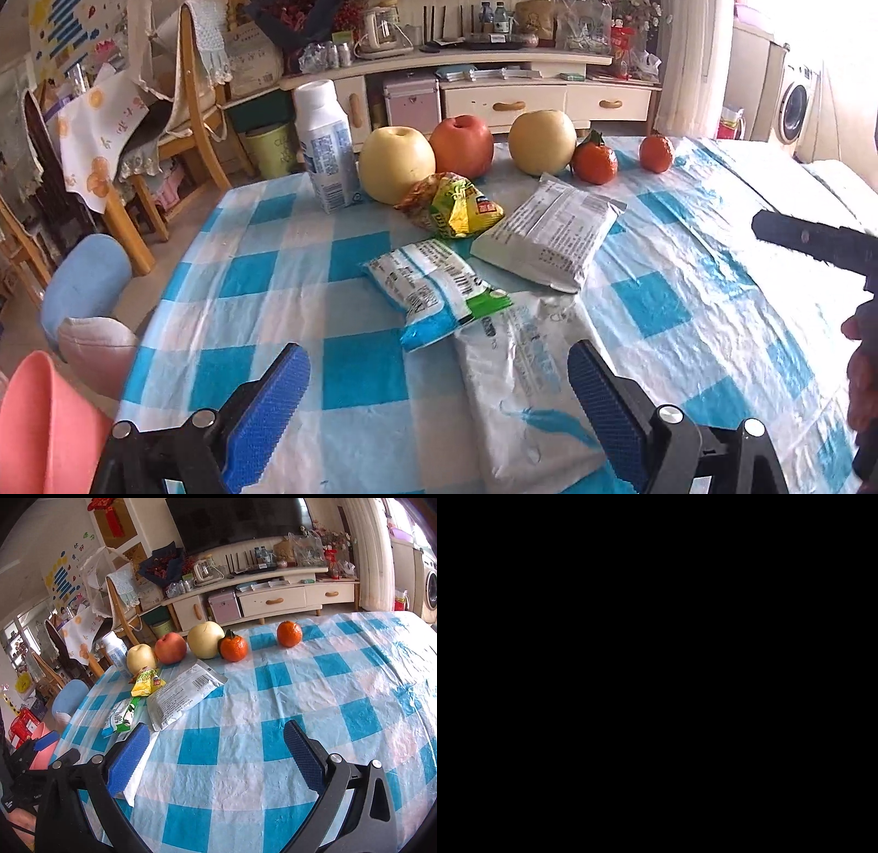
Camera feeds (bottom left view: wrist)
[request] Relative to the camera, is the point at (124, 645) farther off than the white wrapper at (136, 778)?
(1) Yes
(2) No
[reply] 1
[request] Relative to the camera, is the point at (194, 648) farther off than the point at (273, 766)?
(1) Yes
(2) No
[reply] 1
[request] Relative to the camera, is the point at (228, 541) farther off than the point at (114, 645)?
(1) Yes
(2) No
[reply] 1
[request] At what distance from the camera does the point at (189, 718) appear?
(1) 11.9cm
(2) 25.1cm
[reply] 2
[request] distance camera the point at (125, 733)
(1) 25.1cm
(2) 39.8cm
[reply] 1
